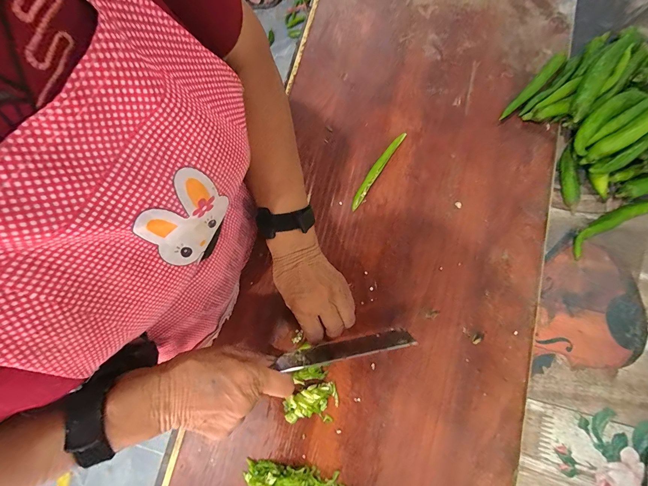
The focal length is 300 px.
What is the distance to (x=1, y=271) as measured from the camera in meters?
0.14

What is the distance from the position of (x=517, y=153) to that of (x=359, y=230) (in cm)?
24.6

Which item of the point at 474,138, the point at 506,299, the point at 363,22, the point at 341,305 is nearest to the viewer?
the point at 341,305

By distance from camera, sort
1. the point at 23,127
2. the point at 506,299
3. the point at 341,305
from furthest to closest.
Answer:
the point at 506,299 → the point at 341,305 → the point at 23,127

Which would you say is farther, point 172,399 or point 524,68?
point 524,68

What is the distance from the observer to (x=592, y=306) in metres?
0.39

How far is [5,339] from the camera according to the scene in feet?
0.48

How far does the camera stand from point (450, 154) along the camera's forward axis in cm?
42.5

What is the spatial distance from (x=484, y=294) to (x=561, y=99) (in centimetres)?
28.2

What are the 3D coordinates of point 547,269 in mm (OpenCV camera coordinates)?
(298, 36, 395)

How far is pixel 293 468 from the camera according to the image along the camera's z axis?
1.167ft

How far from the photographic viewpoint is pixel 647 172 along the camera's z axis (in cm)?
39.0

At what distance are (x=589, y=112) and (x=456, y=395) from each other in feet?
1.33

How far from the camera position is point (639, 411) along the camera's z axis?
14.17 inches

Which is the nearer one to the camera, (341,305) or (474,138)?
(341,305)

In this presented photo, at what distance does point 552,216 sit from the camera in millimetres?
418

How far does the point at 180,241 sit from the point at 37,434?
0.559 ft

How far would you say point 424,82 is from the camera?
1.491ft

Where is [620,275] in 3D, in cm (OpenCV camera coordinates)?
(39.5, 4.3, 39.5)

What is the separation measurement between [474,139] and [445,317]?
0.840 ft

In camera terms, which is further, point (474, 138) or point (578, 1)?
point (578, 1)

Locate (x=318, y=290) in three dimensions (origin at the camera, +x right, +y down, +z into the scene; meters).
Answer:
(-0.006, 0.051, 0.321)

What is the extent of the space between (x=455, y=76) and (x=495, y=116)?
0.09 metres
